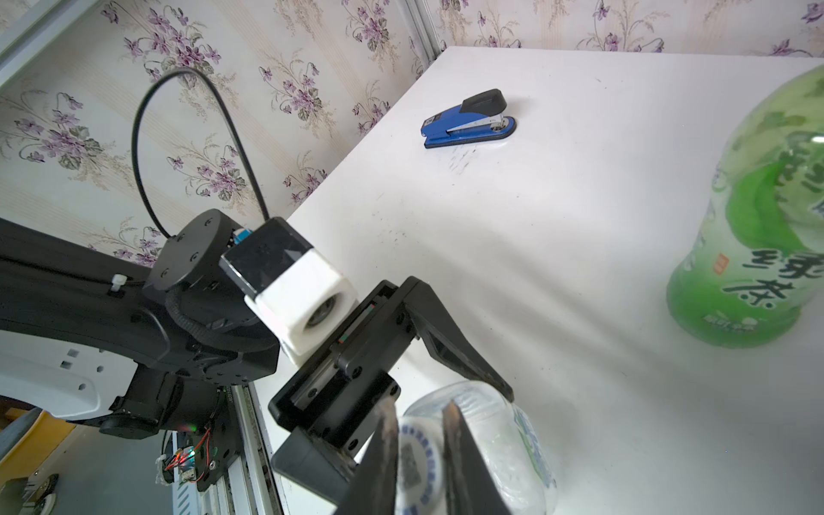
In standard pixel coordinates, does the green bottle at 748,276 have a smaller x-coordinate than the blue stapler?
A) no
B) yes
A
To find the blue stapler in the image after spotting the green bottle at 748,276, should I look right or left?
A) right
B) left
B
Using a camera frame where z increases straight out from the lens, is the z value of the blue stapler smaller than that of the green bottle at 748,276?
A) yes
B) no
B
